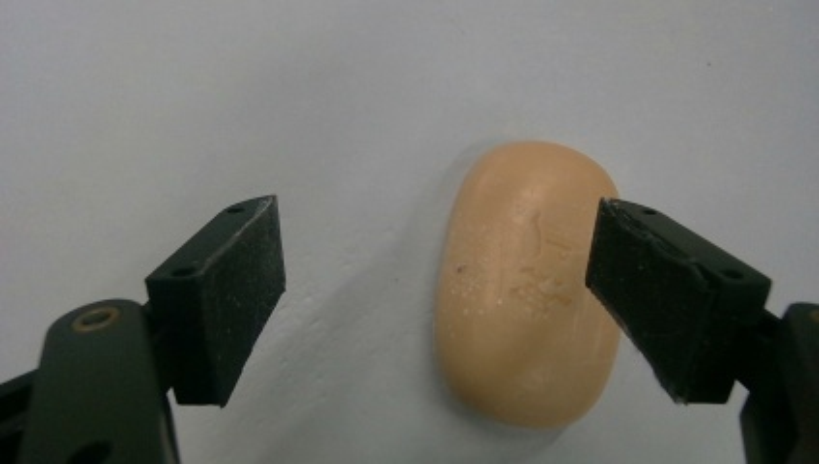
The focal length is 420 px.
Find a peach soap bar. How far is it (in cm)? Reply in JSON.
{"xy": [528, 333], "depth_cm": 12.1}
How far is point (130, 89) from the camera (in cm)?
16.7
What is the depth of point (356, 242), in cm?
15.2
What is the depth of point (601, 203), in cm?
9.9
